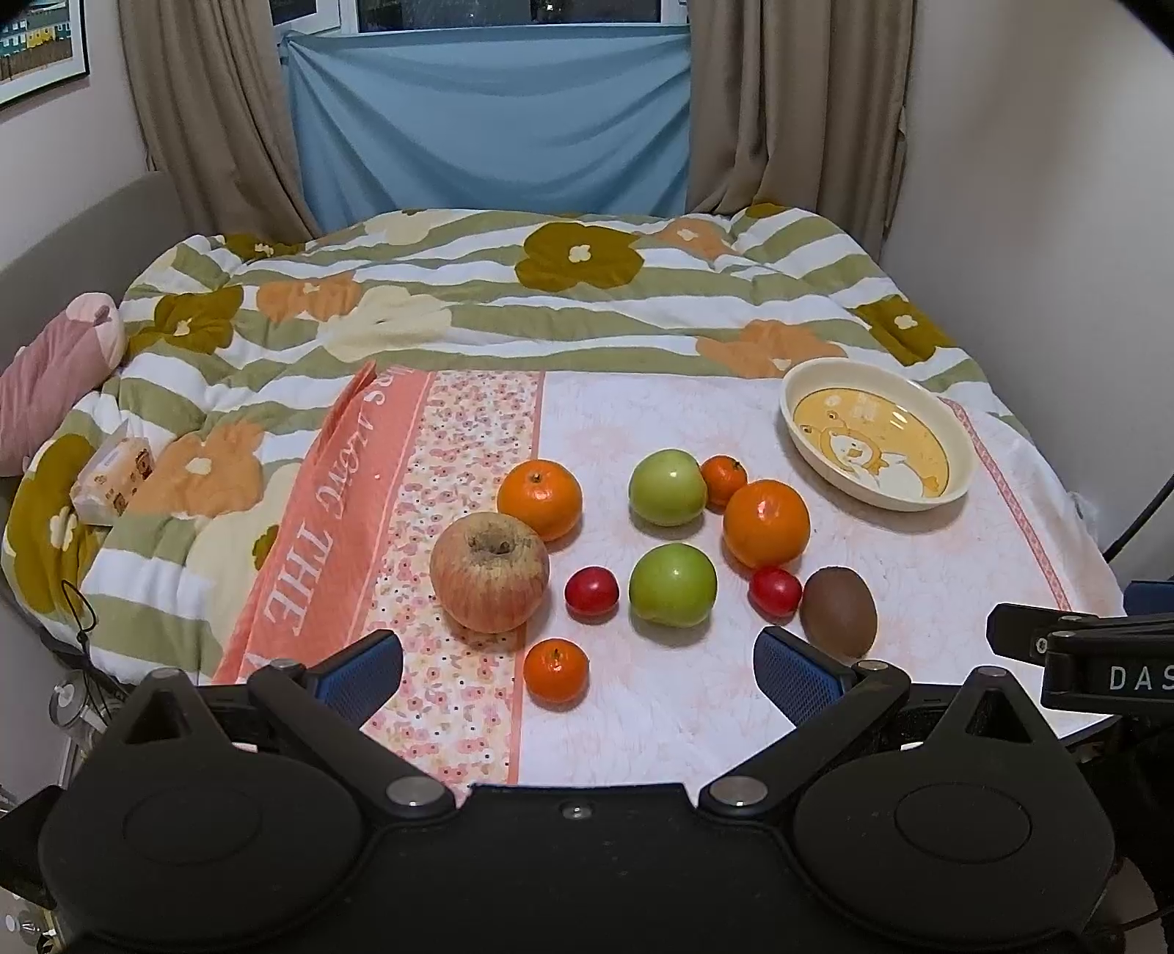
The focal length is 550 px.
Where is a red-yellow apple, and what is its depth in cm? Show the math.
Position in the image: (491, 564)
Opposite edges: (430, 572), (549, 572)
Span in pixels = 549 - 430 = 119 px
True span ≈ 6.8 cm
Depth = focal length · true span / span in pixels = 550 · 6.8 / 119 = 31.4 cm
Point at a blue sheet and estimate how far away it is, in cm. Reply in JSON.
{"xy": [483, 117], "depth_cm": 123.9}
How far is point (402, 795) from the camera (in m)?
0.059
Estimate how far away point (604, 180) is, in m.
1.406
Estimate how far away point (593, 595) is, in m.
0.332
